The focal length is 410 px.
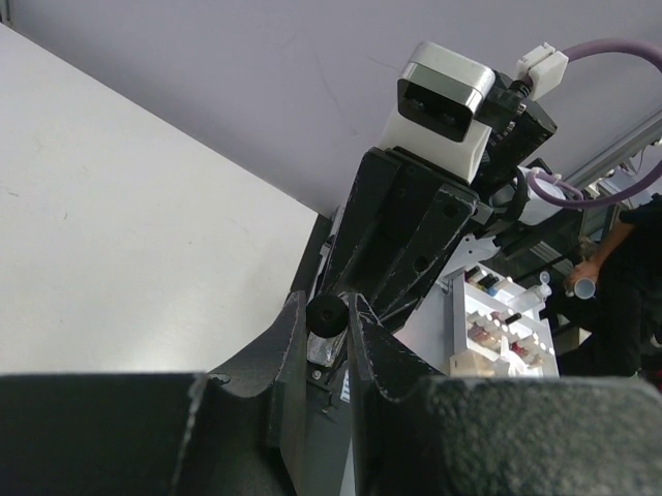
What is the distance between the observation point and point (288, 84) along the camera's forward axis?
2.355ft

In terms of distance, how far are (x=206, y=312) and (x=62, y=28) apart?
59.5 cm

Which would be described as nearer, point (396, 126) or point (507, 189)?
point (396, 126)

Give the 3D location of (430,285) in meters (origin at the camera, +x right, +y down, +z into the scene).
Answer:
(0.063, 0.020, 0.262)

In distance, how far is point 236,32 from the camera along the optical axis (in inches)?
26.56

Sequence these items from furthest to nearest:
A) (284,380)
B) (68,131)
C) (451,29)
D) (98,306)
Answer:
1. (68,131)
2. (451,29)
3. (98,306)
4. (284,380)

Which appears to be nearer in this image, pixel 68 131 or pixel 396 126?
pixel 396 126

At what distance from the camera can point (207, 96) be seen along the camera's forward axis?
766 millimetres

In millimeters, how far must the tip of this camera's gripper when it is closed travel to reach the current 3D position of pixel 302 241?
636

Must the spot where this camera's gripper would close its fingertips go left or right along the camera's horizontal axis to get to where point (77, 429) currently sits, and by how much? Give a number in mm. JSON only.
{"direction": "left", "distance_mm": 19}

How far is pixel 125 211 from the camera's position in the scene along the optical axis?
624 millimetres

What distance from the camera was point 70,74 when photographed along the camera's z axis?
0.711 m

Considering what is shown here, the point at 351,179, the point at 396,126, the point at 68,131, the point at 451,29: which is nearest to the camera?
the point at 396,126

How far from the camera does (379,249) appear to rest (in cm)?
25.9

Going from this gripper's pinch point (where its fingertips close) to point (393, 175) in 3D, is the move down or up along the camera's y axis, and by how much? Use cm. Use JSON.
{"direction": "up", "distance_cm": 6.2}

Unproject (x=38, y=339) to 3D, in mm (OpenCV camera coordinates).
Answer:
(-351, 101, 478)

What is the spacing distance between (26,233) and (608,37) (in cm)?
84.4

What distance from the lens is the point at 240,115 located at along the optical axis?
779 millimetres

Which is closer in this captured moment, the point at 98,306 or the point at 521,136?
the point at 521,136

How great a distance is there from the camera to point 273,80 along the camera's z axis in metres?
0.718

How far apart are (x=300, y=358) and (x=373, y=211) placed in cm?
15.8

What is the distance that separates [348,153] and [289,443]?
760 mm

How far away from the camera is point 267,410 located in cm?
4.8

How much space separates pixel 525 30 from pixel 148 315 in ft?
2.217

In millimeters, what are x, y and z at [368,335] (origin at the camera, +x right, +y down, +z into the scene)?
(9, 20, 101)

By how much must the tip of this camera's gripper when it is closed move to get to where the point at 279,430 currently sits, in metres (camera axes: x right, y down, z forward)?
(-0.006, 0.008, -0.091)

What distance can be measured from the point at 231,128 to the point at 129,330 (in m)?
0.447
